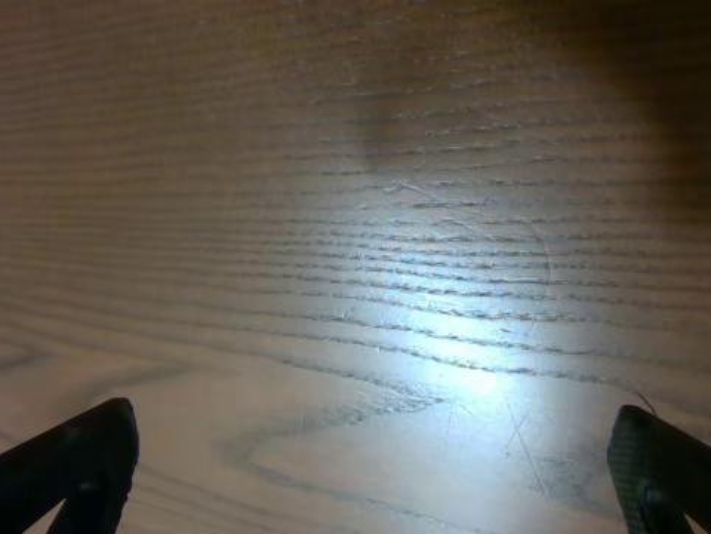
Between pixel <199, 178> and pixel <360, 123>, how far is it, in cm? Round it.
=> About 6 cm.
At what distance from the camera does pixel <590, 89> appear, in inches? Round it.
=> Close to 5 in.
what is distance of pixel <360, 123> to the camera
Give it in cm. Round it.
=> Roughly 14 cm from the viewpoint.
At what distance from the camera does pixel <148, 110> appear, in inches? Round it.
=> About 7 in from the camera.
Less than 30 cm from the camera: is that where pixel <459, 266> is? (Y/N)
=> Y
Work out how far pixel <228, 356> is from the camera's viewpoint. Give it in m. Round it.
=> I'd say 0.20 m.
